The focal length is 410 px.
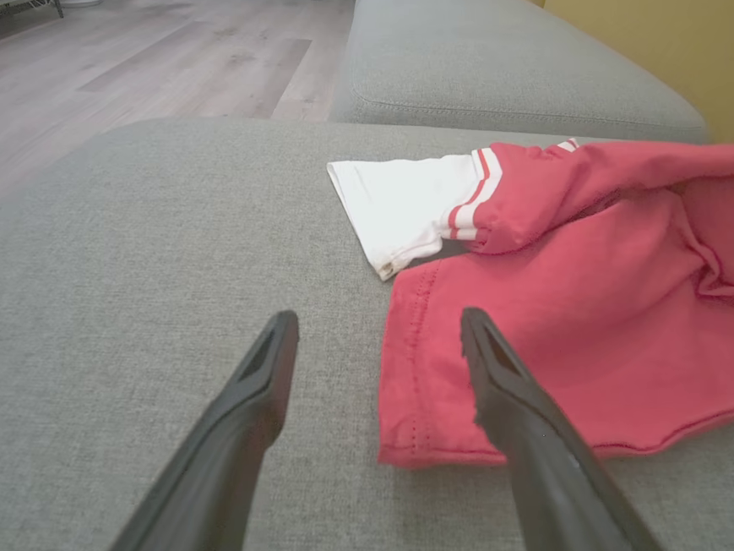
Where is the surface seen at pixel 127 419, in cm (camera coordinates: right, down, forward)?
(-9.4, 5.6, 16.1)

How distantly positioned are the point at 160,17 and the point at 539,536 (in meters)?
3.082

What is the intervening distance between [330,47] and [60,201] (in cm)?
208.8

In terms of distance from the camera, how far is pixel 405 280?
18.9 cm

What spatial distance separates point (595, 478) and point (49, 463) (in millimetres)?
180

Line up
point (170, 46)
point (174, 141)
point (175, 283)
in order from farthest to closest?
point (170, 46) > point (174, 141) > point (175, 283)

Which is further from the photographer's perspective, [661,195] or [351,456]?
[661,195]

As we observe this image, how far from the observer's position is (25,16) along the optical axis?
2.358 meters

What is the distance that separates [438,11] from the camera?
0.904 metres

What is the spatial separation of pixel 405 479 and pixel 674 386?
12.0cm

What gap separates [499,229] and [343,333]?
8.6 centimetres

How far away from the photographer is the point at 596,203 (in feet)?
0.626

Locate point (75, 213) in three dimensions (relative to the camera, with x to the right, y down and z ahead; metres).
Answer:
(-0.188, -0.040, 0.267)

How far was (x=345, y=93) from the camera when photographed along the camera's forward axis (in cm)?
61.1

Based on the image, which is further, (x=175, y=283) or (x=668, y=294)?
(x=175, y=283)

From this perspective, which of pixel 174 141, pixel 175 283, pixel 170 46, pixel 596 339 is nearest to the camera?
pixel 596 339

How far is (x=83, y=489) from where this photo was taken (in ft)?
0.468

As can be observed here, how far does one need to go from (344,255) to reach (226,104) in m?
1.392

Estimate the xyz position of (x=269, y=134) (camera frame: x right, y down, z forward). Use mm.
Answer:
(-86, -124, 370)

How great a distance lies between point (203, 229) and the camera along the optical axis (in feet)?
0.818

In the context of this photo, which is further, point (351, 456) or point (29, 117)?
point (29, 117)

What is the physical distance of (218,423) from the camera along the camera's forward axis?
0.071m

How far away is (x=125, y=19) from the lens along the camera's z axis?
2337 millimetres
